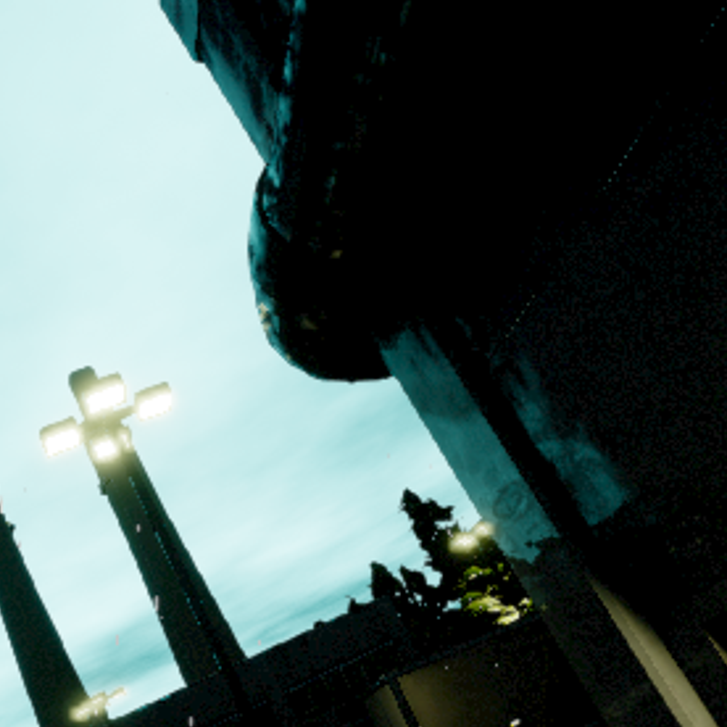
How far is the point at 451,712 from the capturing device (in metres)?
18.0

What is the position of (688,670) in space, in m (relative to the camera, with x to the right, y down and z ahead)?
(2.30, 2.26, 6.17)

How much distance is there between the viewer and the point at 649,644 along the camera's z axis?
6300mm

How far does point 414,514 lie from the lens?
45667mm

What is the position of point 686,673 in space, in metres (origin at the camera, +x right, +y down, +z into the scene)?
(2.29, 2.29, 6.21)

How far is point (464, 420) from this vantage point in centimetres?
739

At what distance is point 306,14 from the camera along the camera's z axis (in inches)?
215

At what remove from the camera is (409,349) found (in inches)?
309

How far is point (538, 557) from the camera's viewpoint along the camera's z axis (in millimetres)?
7021

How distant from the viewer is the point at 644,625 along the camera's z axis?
20.9 feet

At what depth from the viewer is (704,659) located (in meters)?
6.01

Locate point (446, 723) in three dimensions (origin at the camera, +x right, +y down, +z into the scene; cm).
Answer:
(181, 797, 1781)
